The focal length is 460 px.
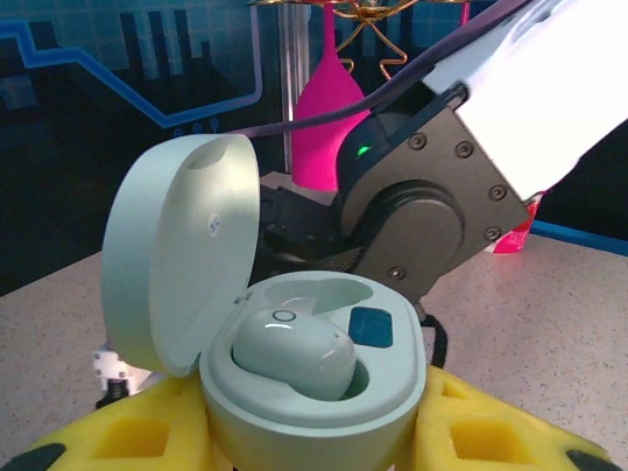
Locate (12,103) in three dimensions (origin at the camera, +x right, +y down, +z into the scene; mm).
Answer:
(-337, -148, 494)

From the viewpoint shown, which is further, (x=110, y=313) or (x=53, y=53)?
(x=53, y=53)

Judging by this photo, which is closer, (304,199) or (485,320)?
(304,199)

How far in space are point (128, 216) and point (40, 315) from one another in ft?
1.730

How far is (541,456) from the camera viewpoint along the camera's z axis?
0.194ft

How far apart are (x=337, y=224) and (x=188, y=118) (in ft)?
1.822

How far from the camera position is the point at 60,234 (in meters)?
0.575

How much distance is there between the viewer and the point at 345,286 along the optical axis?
10.9 centimetres

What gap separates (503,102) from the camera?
0.513 ft

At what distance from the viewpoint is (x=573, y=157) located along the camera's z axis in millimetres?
167

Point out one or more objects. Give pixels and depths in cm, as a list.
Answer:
- open case [307,420]: 6.3 cm

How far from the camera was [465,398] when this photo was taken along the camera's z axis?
75 millimetres

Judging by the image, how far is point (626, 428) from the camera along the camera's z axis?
35.5 cm

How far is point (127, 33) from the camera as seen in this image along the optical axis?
1.916 feet

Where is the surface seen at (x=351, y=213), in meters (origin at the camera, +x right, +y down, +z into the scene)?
(0.014, -0.008, 0.174)

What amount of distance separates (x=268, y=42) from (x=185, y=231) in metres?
0.784

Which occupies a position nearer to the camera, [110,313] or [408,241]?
[110,313]
